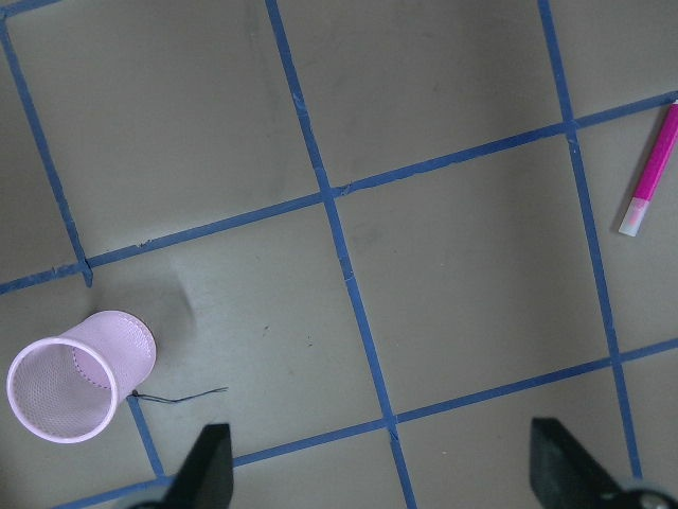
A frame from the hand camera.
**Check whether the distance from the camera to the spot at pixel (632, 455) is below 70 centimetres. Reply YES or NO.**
YES

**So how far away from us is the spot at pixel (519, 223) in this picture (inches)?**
Roughly 18.8 inches from the viewpoint.

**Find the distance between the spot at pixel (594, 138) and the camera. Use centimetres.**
It's roughly 46.5 centimetres from the lens.

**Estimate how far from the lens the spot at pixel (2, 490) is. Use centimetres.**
Depth: 51.5 centimetres.

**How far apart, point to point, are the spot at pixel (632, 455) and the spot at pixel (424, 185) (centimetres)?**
They're about 36.2 centimetres apart.

